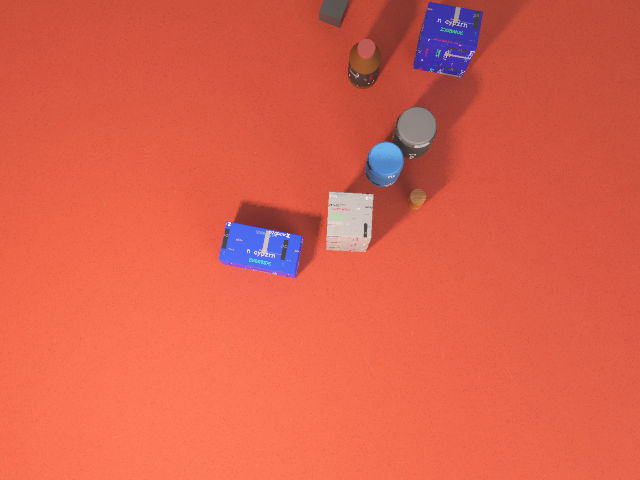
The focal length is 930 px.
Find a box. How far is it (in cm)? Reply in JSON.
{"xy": [447, 39], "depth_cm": 156.0}
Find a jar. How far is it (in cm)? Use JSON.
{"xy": [414, 131], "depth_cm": 159.9}
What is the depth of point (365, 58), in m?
1.592
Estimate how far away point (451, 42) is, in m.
1.560
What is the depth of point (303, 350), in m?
1.660
